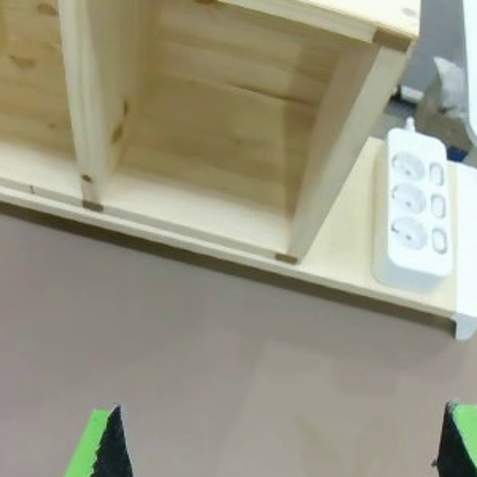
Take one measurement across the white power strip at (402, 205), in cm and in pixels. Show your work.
Physical size ≈ 7.7 cm
Opposite edges: (376, 205), (449, 205)
Size in the image = 449 - 376 = 73 px
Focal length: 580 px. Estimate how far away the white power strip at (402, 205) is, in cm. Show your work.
Depth = focal length * physical size / size in the image = 580 * 7.7 / 73 = 61.2 cm
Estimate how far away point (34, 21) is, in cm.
55.5
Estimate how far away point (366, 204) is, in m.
0.602
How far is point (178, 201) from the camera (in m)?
0.539
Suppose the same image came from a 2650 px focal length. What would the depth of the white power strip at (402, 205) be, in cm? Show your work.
Depth = focal length * physical size / size in the image = 2650 * 7.7 / 73 = 279.5 cm
